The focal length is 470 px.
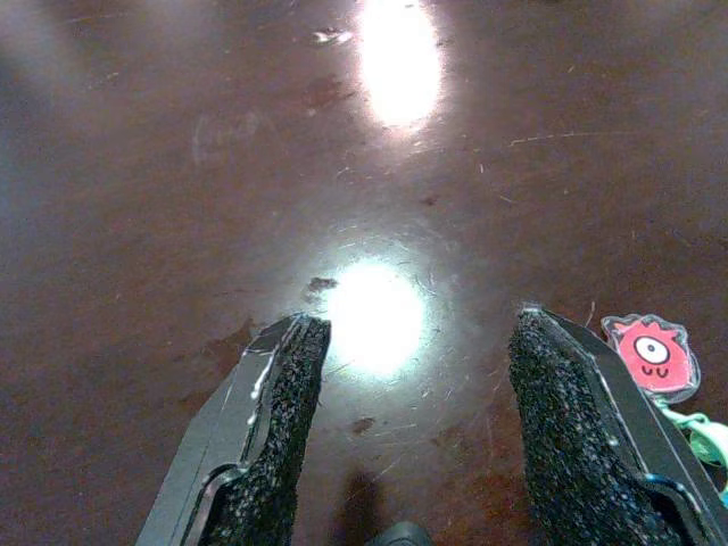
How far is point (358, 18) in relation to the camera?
30.1cm

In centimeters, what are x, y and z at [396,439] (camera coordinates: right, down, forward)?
(0.9, 5.4, 14.9)

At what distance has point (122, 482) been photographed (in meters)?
0.15

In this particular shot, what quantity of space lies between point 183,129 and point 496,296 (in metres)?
0.20

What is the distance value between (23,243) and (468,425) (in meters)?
0.22

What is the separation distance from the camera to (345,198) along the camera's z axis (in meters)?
0.21

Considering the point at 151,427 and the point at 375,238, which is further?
the point at 375,238

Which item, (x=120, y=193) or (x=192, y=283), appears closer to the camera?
(x=192, y=283)

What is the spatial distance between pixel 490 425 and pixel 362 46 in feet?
0.77

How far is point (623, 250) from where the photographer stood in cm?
17.8

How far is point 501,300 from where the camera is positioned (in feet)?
0.56

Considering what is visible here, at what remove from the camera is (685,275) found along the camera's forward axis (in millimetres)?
169

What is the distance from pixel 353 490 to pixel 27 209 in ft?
0.72

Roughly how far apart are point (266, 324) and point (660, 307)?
0.470 feet

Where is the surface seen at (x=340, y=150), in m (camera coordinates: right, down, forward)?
(-0.013, -0.059, 0.227)

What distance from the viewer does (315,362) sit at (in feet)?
0.33

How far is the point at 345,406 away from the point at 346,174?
0.11m

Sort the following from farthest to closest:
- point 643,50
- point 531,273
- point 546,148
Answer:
point 643,50 > point 546,148 > point 531,273

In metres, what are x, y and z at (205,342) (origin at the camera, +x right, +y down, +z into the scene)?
(-0.062, 0.027, 0.176)

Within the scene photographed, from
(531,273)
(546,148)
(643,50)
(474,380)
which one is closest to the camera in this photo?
(474,380)

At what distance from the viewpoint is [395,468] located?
144 millimetres

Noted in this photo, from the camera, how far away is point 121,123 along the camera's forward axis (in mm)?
275

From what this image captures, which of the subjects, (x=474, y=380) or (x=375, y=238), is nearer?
(x=474, y=380)
